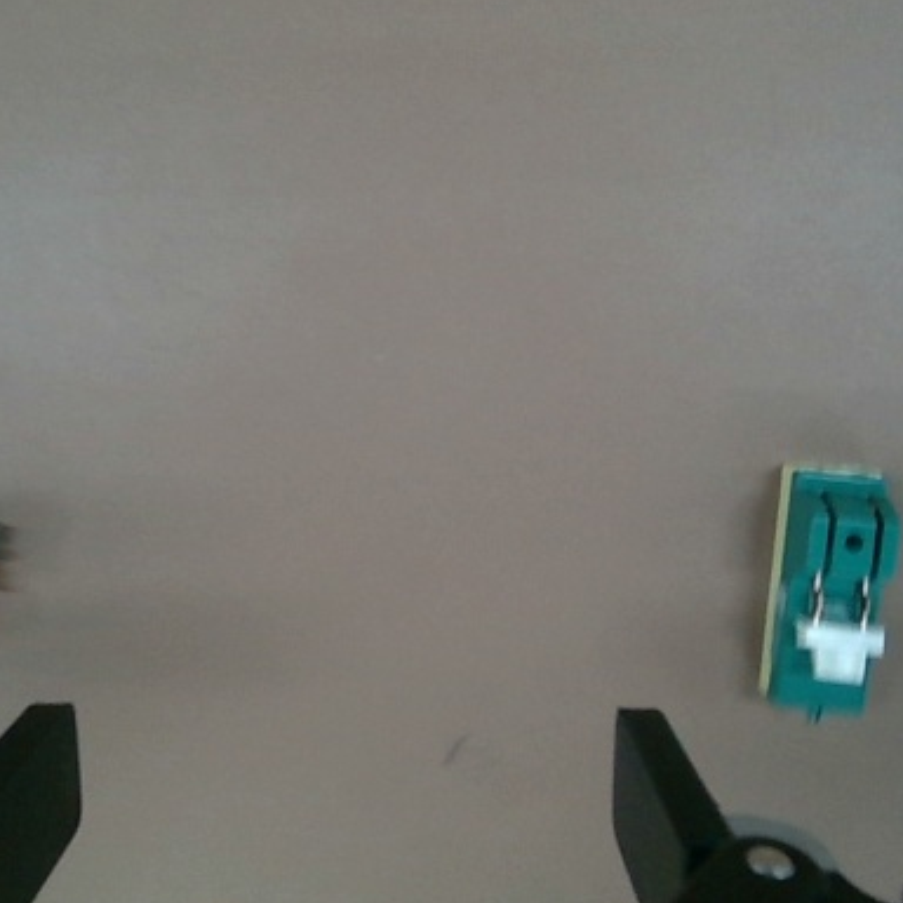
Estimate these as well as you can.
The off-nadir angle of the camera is 7°.
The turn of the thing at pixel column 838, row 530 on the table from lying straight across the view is 85°.
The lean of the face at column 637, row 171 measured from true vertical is 90°.
